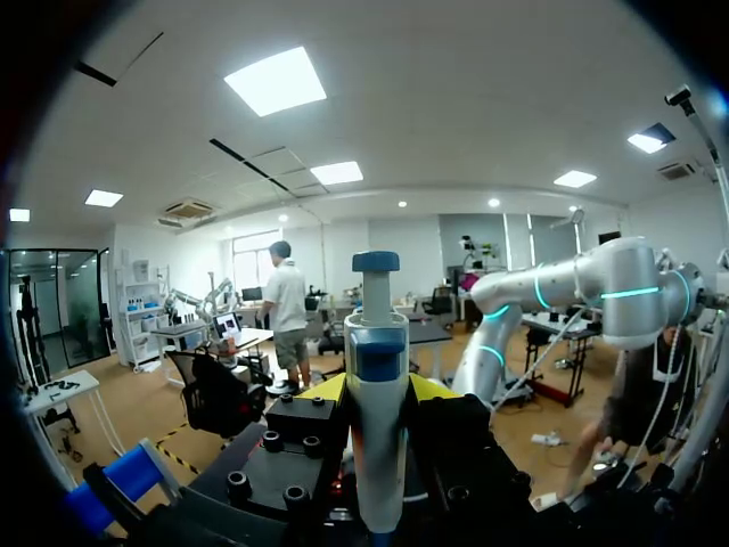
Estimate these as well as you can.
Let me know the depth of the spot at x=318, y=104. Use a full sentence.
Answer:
The camera's distance to the spot at x=318, y=104 comes out to 149 cm.
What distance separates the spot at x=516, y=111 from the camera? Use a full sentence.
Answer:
The camera's distance to the spot at x=516, y=111 comes out to 146 cm.
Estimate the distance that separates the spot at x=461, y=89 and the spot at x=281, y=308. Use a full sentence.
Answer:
The estimated distance from the spot at x=281, y=308 to the spot at x=461, y=89 is 238 cm.
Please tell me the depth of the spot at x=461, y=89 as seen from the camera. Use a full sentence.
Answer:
The spot at x=461, y=89 is at a depth of 132 cm.
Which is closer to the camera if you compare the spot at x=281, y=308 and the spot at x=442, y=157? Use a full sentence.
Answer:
Of the two, the spot at x=281, y=308 and the spot at x=442, y=157, the one nearest the camera is the spot at x=281, y=308.
